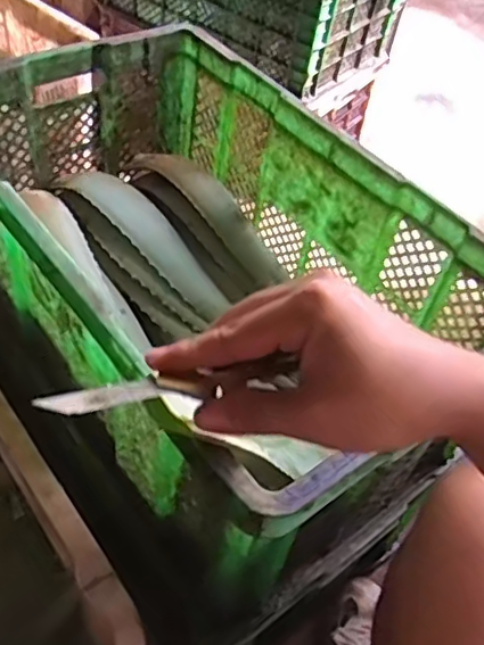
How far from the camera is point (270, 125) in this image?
0.879m

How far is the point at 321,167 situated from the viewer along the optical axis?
0.829m

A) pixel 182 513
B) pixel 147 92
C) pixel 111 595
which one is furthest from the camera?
pixel 147 92

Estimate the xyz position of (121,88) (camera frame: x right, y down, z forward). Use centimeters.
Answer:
(-17.3, -33.6, 93.5)

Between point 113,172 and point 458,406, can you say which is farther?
point 113,172

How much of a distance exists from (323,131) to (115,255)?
316 mm

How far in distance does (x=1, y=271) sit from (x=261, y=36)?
0.902 m

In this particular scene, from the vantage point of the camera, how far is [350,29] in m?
1.436

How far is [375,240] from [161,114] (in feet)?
1.369

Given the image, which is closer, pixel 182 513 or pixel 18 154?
pixel 182 513

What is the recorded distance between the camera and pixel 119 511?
0.780m

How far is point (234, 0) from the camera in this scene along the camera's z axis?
4.601 ft

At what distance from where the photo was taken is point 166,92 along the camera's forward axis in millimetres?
992

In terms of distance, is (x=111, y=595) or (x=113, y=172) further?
(x=113, y=172)

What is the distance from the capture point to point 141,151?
3.413ft

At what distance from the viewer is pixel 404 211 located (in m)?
0.761

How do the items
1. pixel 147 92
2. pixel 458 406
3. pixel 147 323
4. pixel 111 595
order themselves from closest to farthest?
pixel 458 406 → pixel 111 595 → pixel 147 323 → pixel 147 92

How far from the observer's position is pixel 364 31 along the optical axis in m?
1.514

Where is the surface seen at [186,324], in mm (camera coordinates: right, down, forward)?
(-71, 2, 846)

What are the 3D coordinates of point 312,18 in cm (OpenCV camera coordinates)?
(14.2, -61.0, 130.4)

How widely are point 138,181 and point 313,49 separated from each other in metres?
0.603

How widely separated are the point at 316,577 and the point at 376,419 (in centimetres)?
48.4

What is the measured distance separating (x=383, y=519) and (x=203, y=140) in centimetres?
61.0
